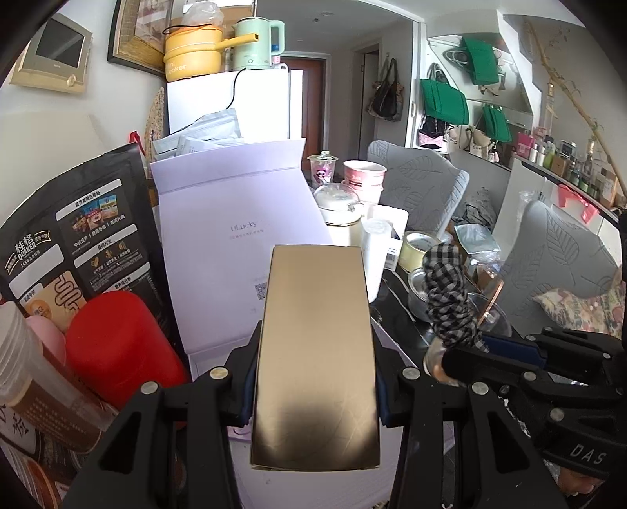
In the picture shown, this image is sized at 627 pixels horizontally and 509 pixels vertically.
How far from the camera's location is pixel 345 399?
75 millimetres

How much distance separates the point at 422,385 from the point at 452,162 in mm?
2362

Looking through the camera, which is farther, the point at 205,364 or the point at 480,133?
the point at 480,133

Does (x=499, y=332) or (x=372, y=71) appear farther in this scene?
(x=372, y=71)

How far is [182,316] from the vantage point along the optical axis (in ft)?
0.794

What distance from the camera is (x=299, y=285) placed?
10.3 centimetres

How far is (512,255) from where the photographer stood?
462 mm

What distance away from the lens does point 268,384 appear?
0.078 metres

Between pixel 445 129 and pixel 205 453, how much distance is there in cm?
215.5

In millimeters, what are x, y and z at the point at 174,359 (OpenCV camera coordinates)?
(-139, 95, 201)

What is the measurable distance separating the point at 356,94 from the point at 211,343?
3261 mm

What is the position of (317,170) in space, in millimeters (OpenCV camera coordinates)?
(16, -291, 705)

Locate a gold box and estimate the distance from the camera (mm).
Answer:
(316, 352), 86 mm

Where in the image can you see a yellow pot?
[192, 51]

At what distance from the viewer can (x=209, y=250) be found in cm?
27.8

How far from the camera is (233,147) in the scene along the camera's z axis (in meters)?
0.286

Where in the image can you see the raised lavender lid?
[243,219]

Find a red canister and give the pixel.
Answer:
(118,345)

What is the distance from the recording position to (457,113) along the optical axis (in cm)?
131.8

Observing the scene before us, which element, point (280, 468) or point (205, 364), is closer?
point (280, 468)

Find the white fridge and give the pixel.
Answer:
[265, 104]

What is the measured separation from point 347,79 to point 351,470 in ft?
11.501
